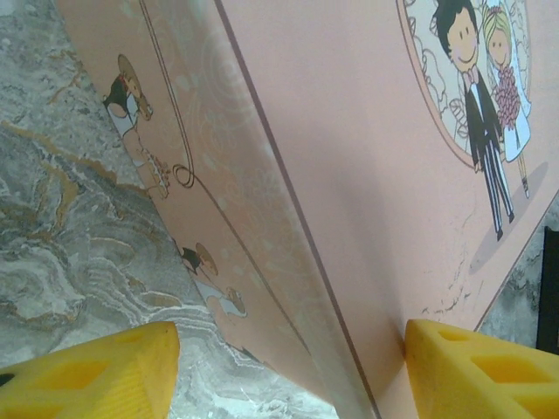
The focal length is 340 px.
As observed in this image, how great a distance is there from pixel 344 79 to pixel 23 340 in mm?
126

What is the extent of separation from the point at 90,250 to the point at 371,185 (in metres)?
0.100

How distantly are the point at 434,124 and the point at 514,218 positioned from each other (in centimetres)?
7.4

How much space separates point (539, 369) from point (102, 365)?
0.279 ft

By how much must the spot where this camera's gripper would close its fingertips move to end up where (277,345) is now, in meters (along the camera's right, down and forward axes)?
(-0.003, 0.009, 0.018)

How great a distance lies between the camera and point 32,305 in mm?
111

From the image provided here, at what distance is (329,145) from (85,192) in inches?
3.62

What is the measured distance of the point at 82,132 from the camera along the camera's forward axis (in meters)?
0.121

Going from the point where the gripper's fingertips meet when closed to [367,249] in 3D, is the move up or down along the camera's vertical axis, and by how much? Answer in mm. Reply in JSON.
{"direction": "up", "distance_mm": 25}

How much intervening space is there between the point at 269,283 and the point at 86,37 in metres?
0.096

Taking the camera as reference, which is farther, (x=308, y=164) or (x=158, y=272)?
(x=158, y=272)

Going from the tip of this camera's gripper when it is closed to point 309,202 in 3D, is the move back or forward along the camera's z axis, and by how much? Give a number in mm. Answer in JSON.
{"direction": "back", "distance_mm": 19}

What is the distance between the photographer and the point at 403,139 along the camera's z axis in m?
0.097

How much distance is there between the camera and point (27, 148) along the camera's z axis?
0.364ft

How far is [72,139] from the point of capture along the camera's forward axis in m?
0.119

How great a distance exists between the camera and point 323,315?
3.12 inches

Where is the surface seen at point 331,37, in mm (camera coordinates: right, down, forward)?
(11, -40, 79)

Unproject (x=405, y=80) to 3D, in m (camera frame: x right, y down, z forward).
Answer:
(0.035, -0.037, 0.098)

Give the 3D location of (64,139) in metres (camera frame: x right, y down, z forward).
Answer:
(-0.076, -0.025, 0.117)

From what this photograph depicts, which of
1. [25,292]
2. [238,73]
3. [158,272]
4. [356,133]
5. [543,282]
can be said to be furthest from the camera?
[543,282]

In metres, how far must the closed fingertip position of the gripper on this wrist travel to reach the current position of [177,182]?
0.057

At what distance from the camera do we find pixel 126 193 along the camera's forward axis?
129 millimetres

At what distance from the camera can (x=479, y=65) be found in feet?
0.423

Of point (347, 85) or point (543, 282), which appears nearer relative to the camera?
point (347, 85)

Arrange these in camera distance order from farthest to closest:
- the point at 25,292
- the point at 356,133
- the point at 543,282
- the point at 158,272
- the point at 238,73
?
1. the point at 543,282
2. the point at 158,272
3. the point at 25,292
4. the point at 356,133
5. the point at 238,73

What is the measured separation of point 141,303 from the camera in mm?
132

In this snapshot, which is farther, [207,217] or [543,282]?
[543,282]
